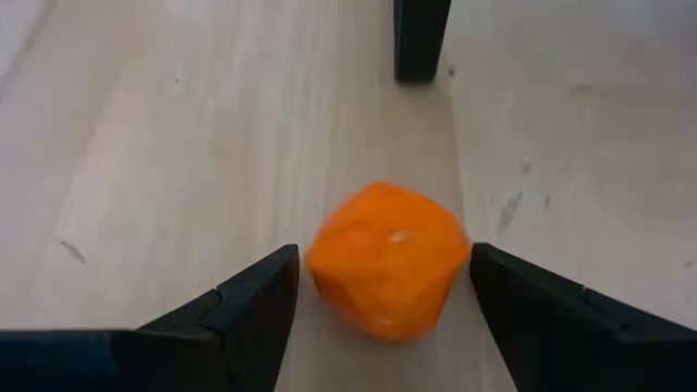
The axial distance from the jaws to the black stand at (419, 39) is 0.040 m.
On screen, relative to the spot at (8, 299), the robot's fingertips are higher.
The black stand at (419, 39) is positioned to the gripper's right.
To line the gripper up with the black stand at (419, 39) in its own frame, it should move 0.014 m to the right and 0.065 m up.
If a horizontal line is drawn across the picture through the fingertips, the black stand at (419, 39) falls above it.
